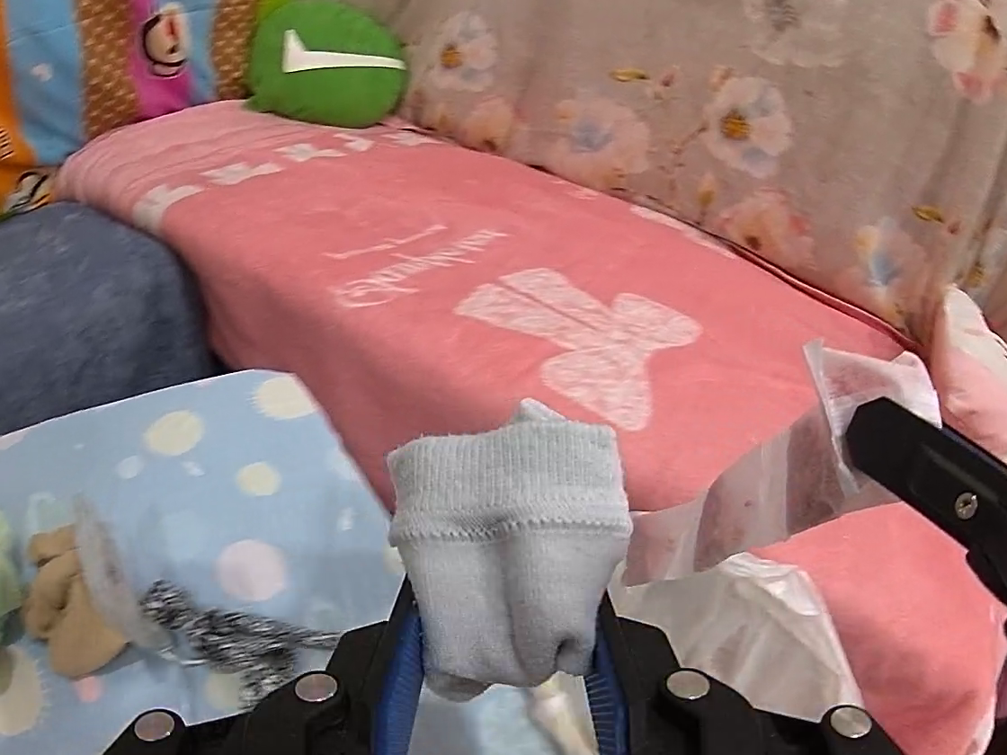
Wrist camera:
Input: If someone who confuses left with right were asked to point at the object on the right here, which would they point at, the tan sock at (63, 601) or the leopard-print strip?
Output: the tan sock
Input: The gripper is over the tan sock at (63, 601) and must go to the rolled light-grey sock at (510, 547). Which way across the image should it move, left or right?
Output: right
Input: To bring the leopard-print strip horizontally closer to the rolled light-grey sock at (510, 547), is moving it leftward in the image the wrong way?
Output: yes
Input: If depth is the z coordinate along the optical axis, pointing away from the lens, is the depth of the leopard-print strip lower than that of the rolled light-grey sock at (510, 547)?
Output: no
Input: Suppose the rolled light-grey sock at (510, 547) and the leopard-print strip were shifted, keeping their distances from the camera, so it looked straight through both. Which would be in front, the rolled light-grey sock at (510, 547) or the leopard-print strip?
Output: the rolled light-grey sock
